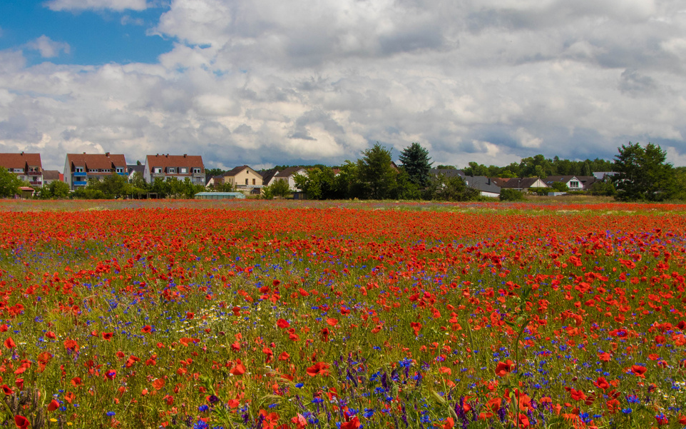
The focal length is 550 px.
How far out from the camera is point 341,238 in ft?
39.8

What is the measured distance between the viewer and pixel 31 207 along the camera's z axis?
34.1 m

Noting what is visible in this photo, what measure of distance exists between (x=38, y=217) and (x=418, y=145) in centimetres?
5980

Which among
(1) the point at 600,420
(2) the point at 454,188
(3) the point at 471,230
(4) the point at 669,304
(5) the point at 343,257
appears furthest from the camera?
(2) the point at 454,188

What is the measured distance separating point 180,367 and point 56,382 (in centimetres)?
89

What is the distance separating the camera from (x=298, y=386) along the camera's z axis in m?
3.48

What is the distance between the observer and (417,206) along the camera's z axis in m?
37.8

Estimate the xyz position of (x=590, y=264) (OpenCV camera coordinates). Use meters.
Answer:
(3.87, 0.76, 8.84)

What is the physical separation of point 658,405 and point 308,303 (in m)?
3.85

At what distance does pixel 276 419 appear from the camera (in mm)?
3063

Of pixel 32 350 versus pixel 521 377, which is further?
pixel 32 350

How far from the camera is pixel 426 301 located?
5793 mm

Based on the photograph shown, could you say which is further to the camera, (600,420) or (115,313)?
(115,313)

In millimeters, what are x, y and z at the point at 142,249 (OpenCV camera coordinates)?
(-3493, 596, 9515)

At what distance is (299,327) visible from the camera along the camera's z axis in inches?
208

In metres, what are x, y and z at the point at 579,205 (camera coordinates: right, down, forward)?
(16.23, -0.71, 38.49)

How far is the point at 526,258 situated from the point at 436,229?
21.7 feet

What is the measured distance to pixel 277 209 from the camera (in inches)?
1109

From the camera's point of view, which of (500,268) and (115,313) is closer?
(115,313)

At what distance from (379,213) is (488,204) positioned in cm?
2079

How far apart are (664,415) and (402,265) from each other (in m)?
5.40

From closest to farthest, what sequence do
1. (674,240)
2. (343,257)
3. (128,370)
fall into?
(128,370) < (343,257) < (674,240)

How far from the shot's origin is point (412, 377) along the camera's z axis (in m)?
3.61
